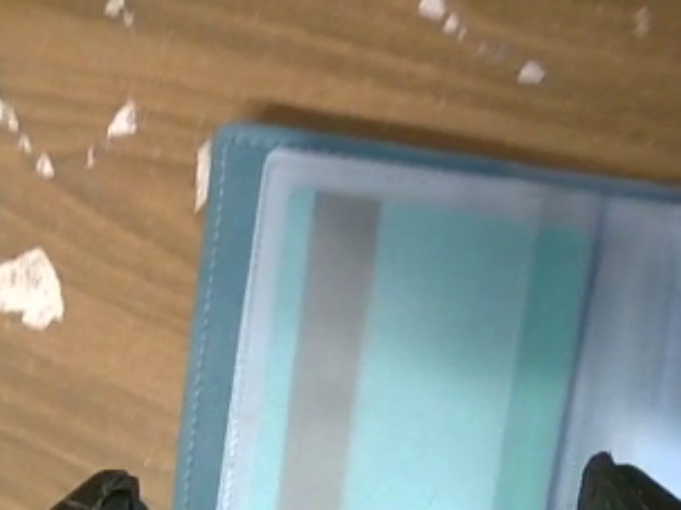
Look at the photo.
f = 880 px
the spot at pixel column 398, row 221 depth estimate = 0.157 meters
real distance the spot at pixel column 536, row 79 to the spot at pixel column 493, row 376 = 0.054 meters
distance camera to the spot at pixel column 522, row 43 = 0.158 meters
